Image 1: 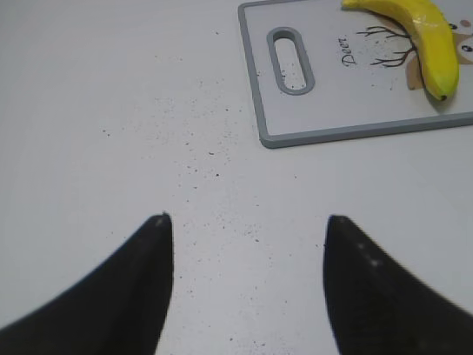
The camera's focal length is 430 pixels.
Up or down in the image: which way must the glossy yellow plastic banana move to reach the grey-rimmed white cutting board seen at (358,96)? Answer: down
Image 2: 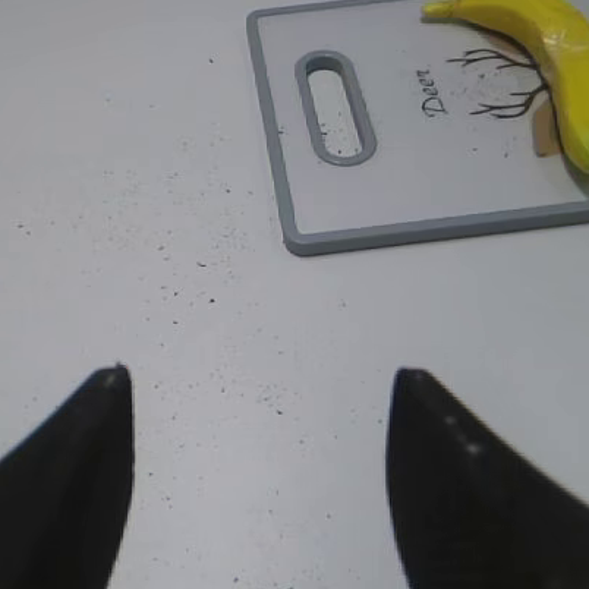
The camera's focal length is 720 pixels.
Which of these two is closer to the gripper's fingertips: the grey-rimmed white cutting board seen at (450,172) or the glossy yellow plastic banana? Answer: the grey-rimmed white cutting board
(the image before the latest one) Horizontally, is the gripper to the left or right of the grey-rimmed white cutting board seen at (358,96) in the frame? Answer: left
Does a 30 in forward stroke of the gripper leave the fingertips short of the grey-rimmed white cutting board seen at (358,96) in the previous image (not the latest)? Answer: no
